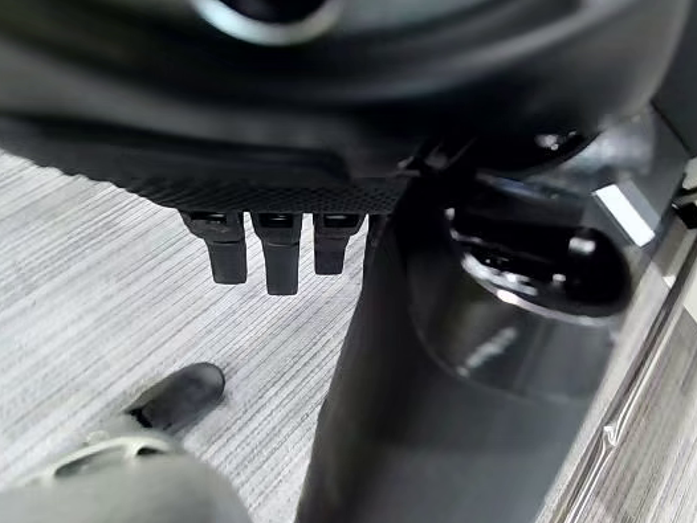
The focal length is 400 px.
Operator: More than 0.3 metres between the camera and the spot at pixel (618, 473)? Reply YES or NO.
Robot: YES
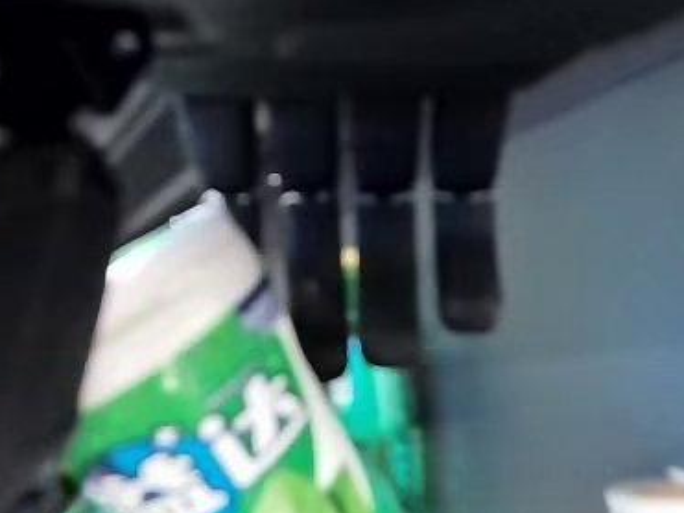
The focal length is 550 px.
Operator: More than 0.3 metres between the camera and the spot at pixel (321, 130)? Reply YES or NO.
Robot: NO
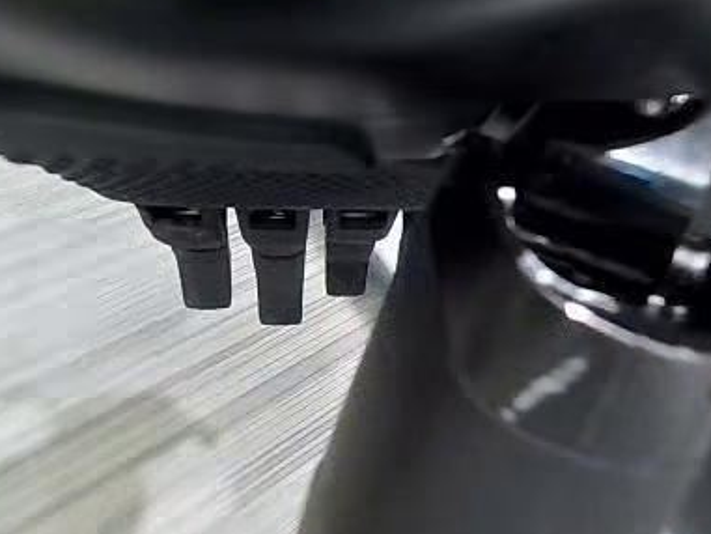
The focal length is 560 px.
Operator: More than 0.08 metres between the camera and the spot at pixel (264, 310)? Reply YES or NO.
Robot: YES
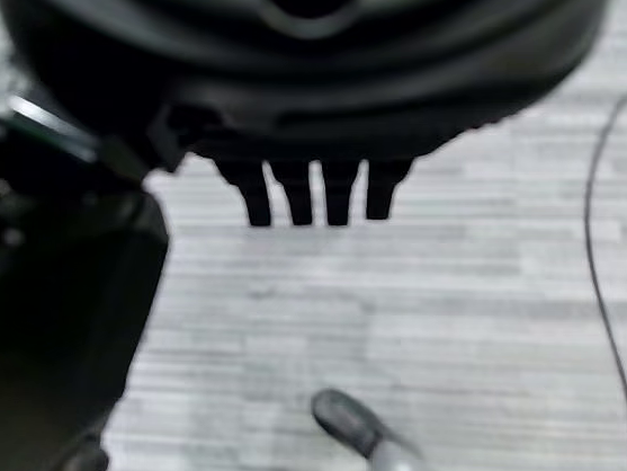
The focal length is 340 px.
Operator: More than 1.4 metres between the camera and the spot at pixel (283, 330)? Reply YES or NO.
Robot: NO
